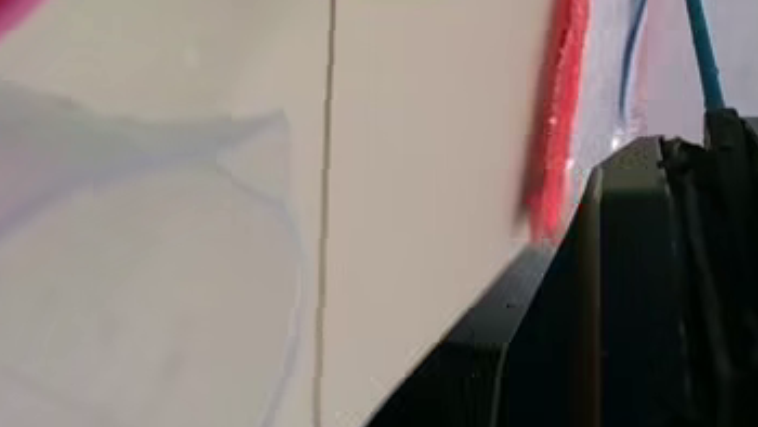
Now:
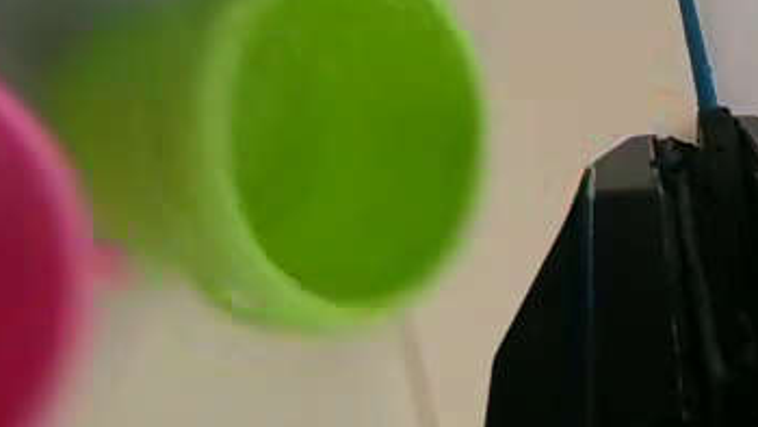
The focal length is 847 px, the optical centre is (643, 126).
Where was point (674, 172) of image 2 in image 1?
on the gripper
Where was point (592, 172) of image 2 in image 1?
on the gripper
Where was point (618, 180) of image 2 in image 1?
on the gripper
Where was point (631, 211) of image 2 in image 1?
on the gripper
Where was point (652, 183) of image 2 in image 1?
on the gripper
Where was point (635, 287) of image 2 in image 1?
on the gripper
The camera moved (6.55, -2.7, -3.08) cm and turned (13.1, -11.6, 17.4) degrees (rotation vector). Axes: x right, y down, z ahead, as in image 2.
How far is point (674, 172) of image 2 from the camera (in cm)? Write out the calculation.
Match in image 1: it moves with the camera, so can't triangulate
Depth by eye ≈ 8.1 cm
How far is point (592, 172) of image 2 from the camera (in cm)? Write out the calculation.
Match in image 1: it moves with the camera, so can't triangulate
Depth by eye ≈ 8.0 cm
